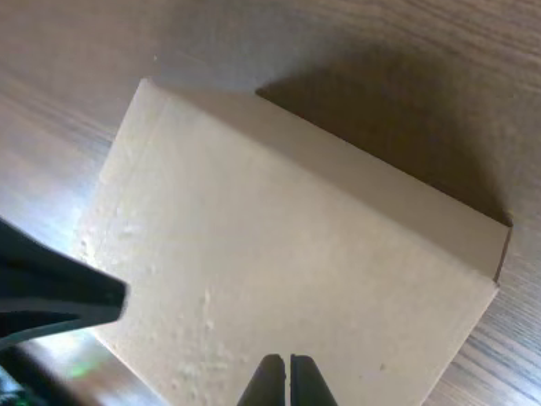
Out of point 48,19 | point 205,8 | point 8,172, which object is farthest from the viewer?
point 8,172

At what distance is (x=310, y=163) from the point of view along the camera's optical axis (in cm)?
21.2

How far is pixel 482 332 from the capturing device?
264 millimetres

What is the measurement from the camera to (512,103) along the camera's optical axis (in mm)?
235

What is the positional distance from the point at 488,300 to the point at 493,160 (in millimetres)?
109

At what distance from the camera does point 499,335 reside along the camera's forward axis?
25.9 cm

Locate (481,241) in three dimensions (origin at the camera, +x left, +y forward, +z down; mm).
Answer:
(-99, 204, 18)

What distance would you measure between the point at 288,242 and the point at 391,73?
0.426 ft

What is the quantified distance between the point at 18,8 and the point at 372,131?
38.3cm

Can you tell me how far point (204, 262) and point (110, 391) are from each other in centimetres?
34.9

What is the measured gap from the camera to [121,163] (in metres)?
0.24

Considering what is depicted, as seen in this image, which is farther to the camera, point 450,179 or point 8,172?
point 8,172

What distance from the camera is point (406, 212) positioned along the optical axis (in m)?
0.20

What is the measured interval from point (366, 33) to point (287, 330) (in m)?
0.18

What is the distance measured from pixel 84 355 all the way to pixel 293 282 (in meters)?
0.39

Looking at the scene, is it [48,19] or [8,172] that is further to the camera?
[8,172]

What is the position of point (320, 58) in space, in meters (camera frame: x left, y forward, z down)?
(-0.032, 0.290, -0.093)

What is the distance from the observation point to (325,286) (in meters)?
0.20

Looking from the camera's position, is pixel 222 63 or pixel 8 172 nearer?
pixel 222 63

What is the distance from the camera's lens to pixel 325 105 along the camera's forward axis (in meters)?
0.29

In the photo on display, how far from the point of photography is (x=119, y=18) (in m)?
0.38

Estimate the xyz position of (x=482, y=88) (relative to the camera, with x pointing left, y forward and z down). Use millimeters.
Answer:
(-117, 241, -63)

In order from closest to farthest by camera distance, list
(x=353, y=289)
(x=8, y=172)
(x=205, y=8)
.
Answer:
(x=353, y=289) < (x=205, y=8) < (x=8, y=172)
